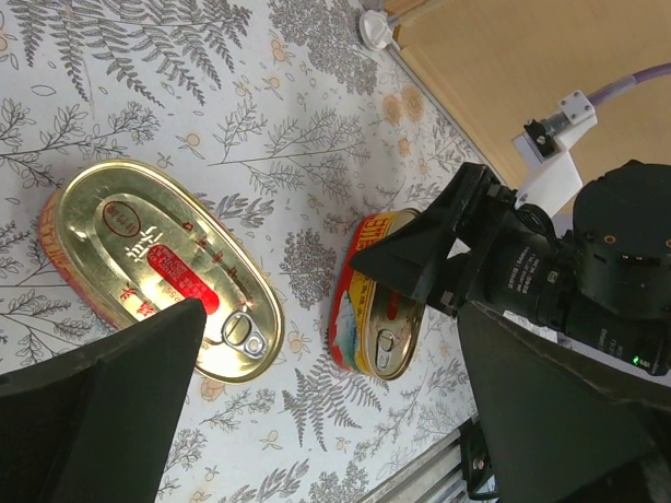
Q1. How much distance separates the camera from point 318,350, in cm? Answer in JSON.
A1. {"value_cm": 34.3}

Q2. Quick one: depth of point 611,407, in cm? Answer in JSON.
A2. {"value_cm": 6.4}

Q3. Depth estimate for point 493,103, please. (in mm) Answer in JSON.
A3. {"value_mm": 453}

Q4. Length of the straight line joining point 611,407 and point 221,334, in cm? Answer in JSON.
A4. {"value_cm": 20.7}

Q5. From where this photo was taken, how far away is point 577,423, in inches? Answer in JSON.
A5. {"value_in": 2.9}

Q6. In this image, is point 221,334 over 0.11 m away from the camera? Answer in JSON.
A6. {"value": true}

